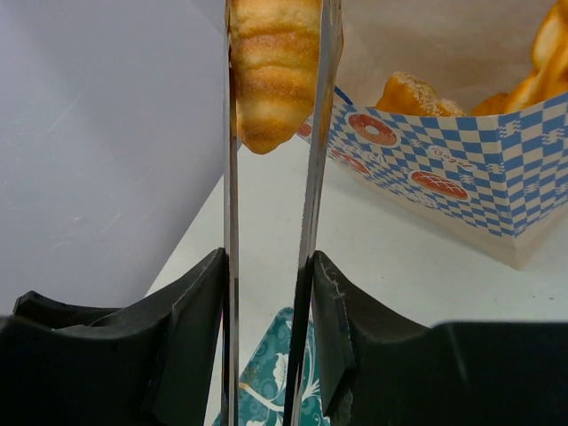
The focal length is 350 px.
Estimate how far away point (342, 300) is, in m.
0.090
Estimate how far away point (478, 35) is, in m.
0.348
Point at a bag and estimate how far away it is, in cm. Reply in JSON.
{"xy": [484, 177], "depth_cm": 25.5}
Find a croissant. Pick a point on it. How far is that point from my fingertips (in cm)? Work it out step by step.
Where the fingertips would meet: pixel (269, 256), depth ≈ 14.9 cm
Croissant: pixel (275, 35), depth ≈ 14.7 cm
Forward = object depth − fingertip depth = 14.7 − 14.9 = -0.2 cm
Right of the fingertips ≈ 0.3 cm
Down from the fingertips ≈ -9.5 cm
Straight-line distance = √(forward² + right² + down²) = √((-0.2)² + 0.3² + (-9.5)²) = 9.5 cm
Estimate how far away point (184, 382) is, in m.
0.078
